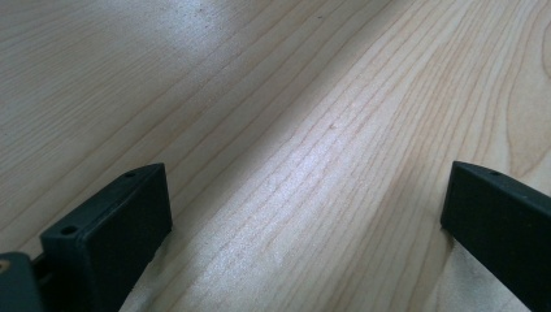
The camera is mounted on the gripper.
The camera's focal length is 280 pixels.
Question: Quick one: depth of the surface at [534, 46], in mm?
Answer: 161 mm.

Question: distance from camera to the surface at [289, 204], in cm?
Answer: It's 12.3 cm away.

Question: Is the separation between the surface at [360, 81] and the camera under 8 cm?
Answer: no

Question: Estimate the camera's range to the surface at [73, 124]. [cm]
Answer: Its depth is about 14.4 cm.

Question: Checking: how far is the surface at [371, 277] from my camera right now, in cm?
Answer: Roughly 11.0 cm.

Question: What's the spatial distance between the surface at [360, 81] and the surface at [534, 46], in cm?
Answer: Looks like 10.6 cm.

